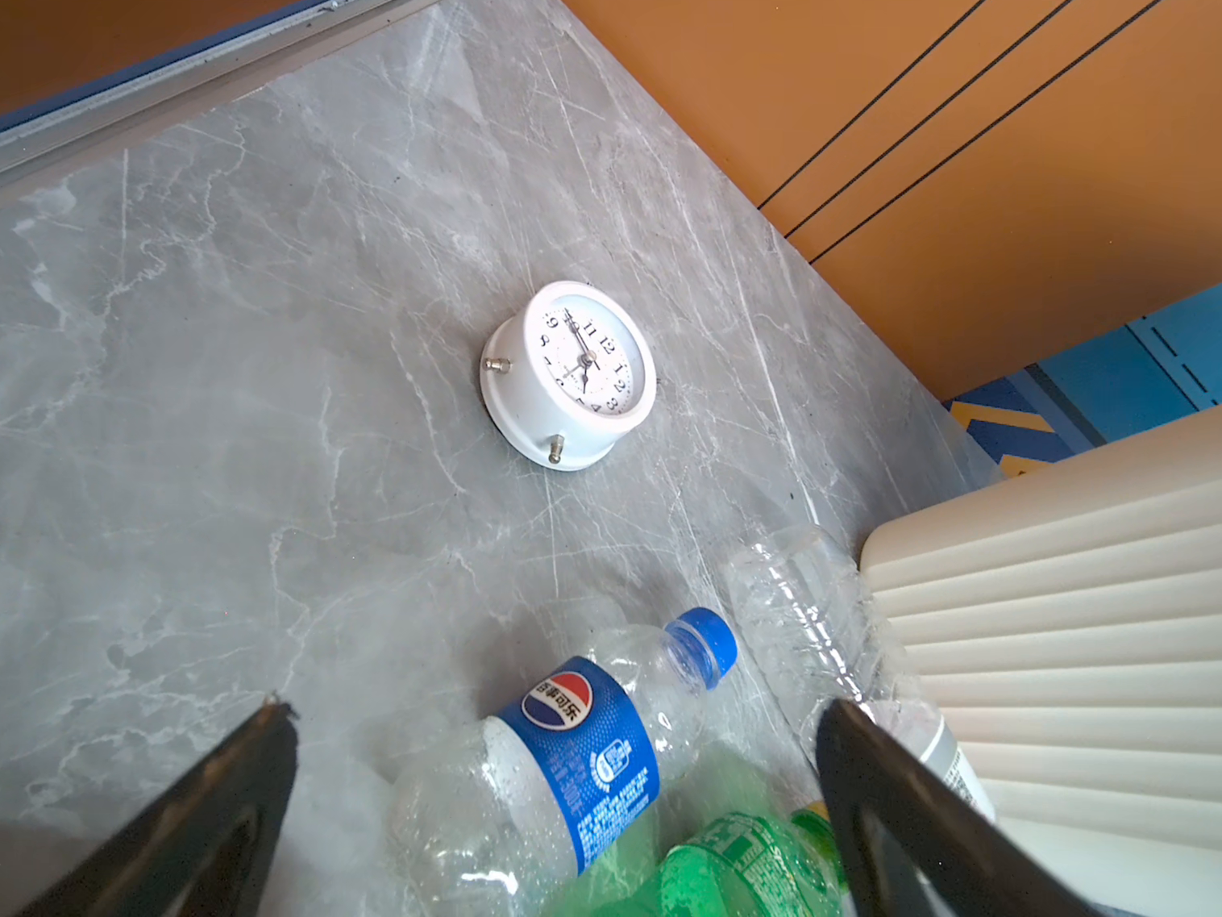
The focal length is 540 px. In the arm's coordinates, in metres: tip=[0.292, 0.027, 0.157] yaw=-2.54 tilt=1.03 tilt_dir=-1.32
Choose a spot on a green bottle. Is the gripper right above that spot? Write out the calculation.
Green bottle: pixel (741, 863)
Spot straight below the gripper: (363, 730)
Gap right in the image ≈ 0.142 m
Gap up in the image ≈ -0.045 m
Image right, in the arm's axes = (cos(yaw), sin(yaw)) = (cos(-2.54), sin(-2.54)) = (-0.824, -0.566)
Image up, in the arm's axes = (-sin(yaw), cos(yaw)) = (0.566, -0.824)
Move = gap right × image right + gap up × image up = 0.142 × (-0.824, -0.566) + (-0.045) × (0.566, -0.824) = (-0.142, -0.043) m
Target = tip + move = (0.292, 0.027) + (-0.142, -0.043) = (0.150, -0.016) m
Length of the move = √((-0.142)² + (-0.043)²) = 0.148 m
Lined up (within 0.02 m)? 0.148 ≥ 0.02, so no
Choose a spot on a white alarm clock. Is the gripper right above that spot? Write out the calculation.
White alarm clock: pixel (571, 373)
Spot straight below the gripper: (363, 730)
Gap right in the image ≈ 0.069 m
Gap up in the image ≈ 0.147 m
Image right, in the arm's axes = (cos(yaw), sin(yaw)) = (cos(-2.54), sin(-2.54)) = (-0.824, -0.566)
Image up, in the arm's axes = (-sin(yaw), cos(yaw)) = (0.566, -0.824)
Move = gap right × image right + gap up × image up = 0.069 × (-0.824, -0.566) + 0.147 × (0.566, -0.824) = (0.026, -0.160) m
Target = tip + move = (0.292, 0.027) + (0.026, -0.160) = (0.318, -0.133) m
Length of the move = √(0.026² + (-0.160)²) = 0.162 m
Lined up (within 0.02 m)? 0.162 ≥ 0.02, so no
